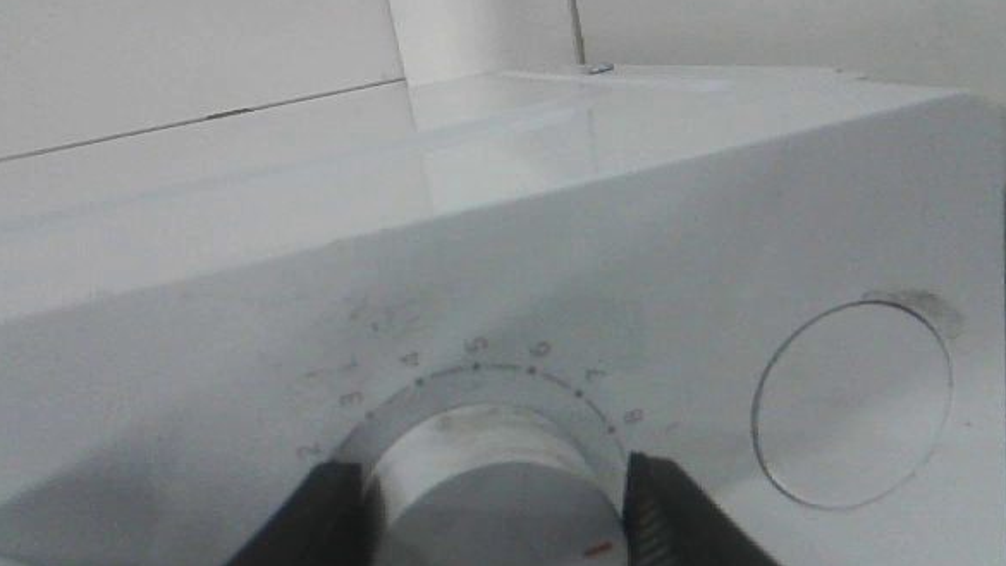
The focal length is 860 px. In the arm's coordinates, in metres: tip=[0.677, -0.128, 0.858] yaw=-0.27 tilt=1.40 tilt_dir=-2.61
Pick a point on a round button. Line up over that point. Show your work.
Round button: pixel (853, 398)
Spot straight below the gripper: (490, 527)
Offset right in the picture ~ -0.008 m (measured in the arm's xy plane; from this camera angle, the point appears right of the landing spot)
Offset up in the picture ~ -0.015 m (measured in the arm's xy plane; from this camera angle, the point appears above the landing spot)
Picture right, in the arm's axes = (cos(yaw), sin(yaw)) = (cos(-0.27), sin(-0.27)) = (0.964, -0.267)
Picture up, in the arm's axes = (-sin(yaw), cos(yaw)) = (0.267, 0.964)
Move = offset right * picture right + offset up * picture up = -0.008 * (0.964, -0.267) + (-0.015) * (0.267, 0.964) = (-0.012, -0.012) m
Target = tip + move = (0.677, -0.128) + (-0.012, -0.012) = (0.665, -0.140) m
Distance to move = sqrt((-0.012)**2 + (-0.012)**2) = 0.017 m
Lined up already (within 0.02 m)? 0.017 < 0.02, so yes
